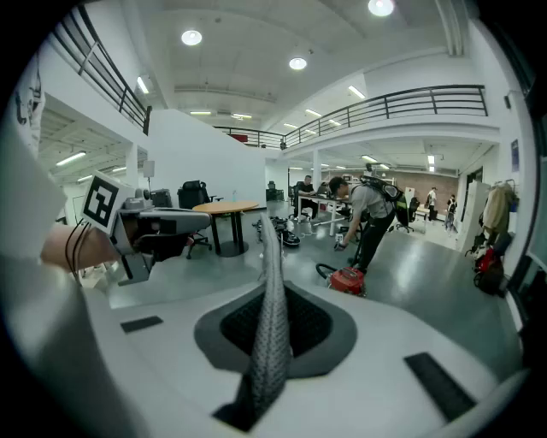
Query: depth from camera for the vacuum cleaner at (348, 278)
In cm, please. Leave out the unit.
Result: 82.5
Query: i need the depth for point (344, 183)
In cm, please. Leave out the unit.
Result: 138.4
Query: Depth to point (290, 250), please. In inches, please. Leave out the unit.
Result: 81.2
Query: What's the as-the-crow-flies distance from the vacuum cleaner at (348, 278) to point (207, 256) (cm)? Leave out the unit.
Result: 192.1
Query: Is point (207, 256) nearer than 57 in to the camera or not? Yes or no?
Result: No.
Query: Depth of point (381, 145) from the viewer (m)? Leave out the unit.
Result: 3.158
